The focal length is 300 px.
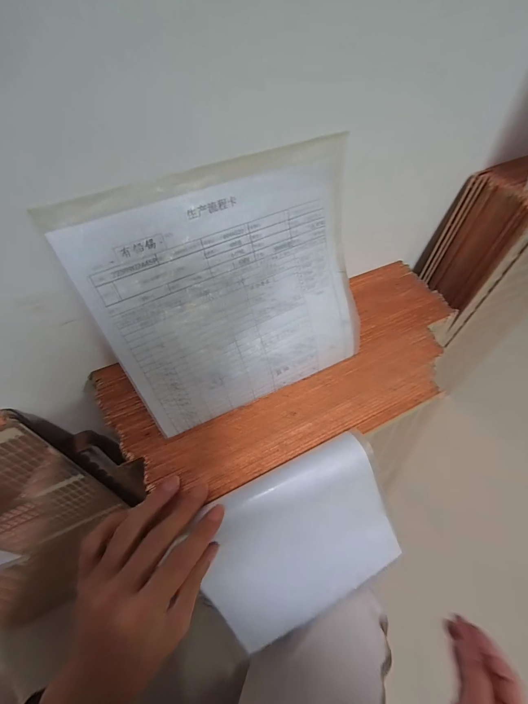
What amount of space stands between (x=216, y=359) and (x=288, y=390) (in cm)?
8.8

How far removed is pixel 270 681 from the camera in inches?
13.16

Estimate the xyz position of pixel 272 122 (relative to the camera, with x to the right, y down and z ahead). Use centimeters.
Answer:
(1.6, -40.9, 53.1)

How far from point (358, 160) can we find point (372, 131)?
51 millimetres

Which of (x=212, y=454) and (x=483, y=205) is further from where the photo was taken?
(x=483, y=205)

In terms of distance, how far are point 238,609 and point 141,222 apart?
399mm

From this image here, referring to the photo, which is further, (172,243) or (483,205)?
(483,205)

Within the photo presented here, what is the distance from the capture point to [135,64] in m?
0.379

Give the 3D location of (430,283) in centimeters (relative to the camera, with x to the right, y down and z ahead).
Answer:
(24.3, -10.0, 43.5)

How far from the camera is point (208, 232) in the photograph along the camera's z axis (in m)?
0.221

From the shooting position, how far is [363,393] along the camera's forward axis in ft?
1.021

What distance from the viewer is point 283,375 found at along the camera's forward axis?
0.299 m

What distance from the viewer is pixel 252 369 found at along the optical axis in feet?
0.920

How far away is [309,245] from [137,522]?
26.6 centimetres

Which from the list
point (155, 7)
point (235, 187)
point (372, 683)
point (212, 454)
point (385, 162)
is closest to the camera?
point (235, 187)

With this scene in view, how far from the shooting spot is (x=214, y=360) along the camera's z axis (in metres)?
0.261

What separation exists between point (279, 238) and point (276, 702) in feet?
1.561

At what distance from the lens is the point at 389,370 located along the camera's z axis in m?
0.327

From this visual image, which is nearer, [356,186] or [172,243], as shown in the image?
[172,243]

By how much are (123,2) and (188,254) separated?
14.48 inches

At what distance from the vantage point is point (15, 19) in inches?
10.81

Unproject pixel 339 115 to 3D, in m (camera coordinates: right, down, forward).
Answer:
(0.141, -0.439, 0.555)

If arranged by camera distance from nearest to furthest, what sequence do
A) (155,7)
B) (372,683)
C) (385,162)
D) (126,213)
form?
(126,213) → (372,683) → (155,7) → (385,162)
